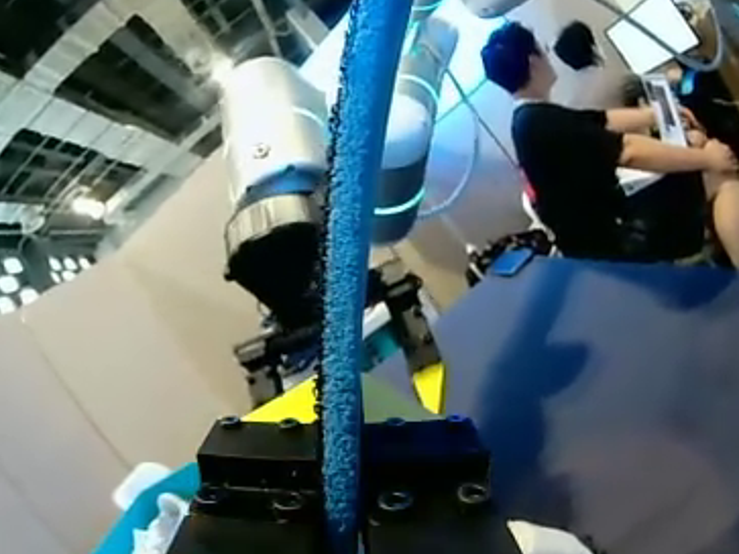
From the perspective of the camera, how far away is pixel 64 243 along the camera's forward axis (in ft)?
20.87

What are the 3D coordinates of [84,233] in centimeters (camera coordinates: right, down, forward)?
(-525.0, -63.4, 669.5)

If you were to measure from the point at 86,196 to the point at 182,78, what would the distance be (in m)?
2.83

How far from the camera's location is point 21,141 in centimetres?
448.7

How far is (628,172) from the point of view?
113.9 cm

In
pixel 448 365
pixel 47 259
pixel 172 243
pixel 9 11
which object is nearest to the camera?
pixel 448 365

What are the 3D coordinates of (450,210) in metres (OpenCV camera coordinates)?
(0.411, -0.325, 2.123)

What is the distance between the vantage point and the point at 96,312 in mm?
2247

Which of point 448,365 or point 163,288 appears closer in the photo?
point 448,365

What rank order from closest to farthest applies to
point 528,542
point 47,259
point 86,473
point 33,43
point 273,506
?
point 273,506 → point 528,542 → point 86,473 → point 33,43 → point 47,259

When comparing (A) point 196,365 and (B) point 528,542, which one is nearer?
(B) point 528,542

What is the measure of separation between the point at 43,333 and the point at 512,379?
252.3cm

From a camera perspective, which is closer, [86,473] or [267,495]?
[267,495]

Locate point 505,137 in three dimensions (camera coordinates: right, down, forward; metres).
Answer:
(0.697, -0.682, 2.014)

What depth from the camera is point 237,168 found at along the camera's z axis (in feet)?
1.07

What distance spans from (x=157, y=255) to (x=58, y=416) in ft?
3.85

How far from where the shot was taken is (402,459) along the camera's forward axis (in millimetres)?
78

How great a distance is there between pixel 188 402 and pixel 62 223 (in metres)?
6.08

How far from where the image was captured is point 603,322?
1.687 feet

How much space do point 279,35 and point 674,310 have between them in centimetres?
767.5

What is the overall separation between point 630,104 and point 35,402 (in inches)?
127.35

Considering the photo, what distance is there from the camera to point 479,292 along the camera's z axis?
0.97 m

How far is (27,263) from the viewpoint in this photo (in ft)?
18.81
